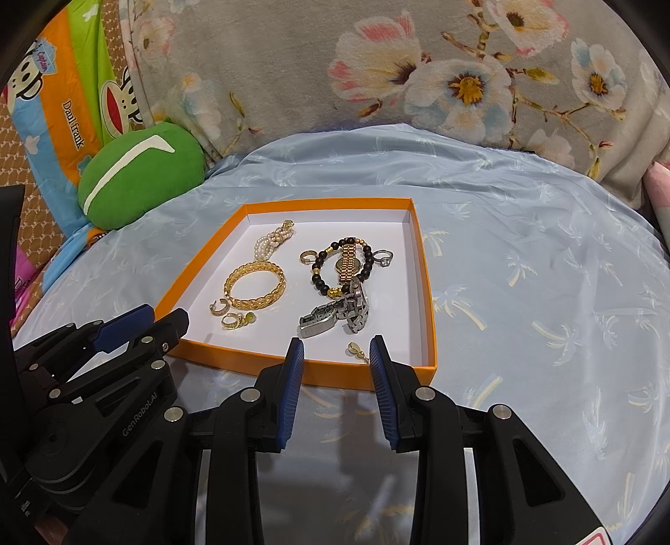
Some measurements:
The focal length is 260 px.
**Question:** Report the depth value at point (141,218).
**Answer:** 428 millimeters

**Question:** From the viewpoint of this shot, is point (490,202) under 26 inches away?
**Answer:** yes

